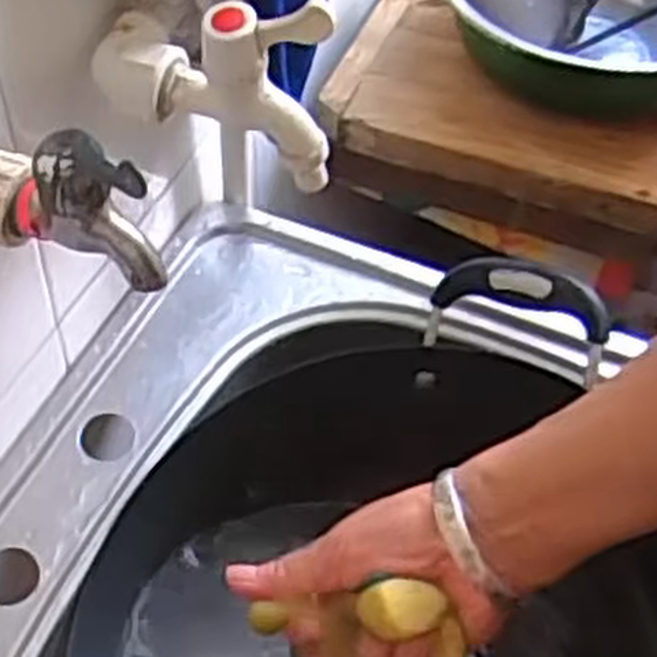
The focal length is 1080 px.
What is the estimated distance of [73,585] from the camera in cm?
58.3

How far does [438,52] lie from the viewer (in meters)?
0.927

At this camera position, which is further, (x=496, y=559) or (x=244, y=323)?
(x=244, y=323)

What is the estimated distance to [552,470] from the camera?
19.69 inches

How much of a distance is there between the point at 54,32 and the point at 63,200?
20.1 cm

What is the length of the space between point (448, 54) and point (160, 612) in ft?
1.764

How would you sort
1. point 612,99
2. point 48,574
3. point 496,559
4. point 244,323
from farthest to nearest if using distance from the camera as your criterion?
point 612,99
point 244,323
point 48,574
point 496,559

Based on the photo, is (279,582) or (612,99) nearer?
(279,582)

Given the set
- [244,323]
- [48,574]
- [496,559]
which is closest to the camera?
[496,559]

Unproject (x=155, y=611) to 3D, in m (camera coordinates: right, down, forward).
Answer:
(-0.098, 0.155, 0.614)

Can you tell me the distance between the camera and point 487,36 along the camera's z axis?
80.7cm

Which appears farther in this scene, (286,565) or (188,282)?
(188,282)

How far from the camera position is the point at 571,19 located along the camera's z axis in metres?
0.899

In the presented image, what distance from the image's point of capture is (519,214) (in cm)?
88.6

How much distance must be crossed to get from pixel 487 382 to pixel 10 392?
27.4 cm

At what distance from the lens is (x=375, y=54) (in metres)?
0.912

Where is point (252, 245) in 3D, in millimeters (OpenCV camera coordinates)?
(-52, -57, 732)

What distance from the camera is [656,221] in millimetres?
817

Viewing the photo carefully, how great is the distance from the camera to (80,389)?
646 millimetres

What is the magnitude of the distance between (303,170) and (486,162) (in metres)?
0.362

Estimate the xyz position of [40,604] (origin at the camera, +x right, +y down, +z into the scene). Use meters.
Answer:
(-0.151, 0.143, 0.569)

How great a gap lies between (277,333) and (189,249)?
0.276 feet

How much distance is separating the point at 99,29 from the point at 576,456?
320 mm
